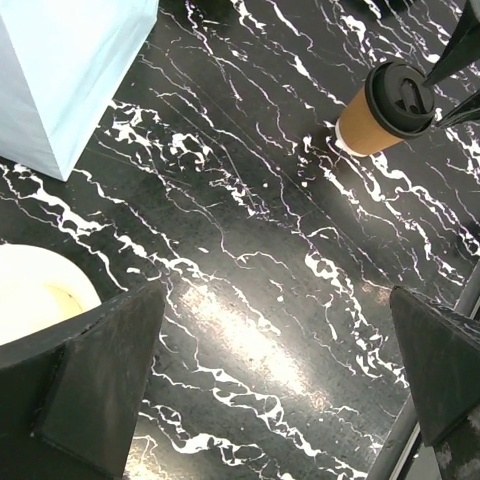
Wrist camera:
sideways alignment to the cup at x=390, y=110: Right by 11 centimeters
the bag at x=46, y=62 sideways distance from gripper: Left by 13 centimeters
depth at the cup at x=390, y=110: 40 centimeters
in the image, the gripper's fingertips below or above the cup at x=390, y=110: Below
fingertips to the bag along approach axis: 14 centimeters
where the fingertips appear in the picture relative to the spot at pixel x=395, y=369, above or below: Above
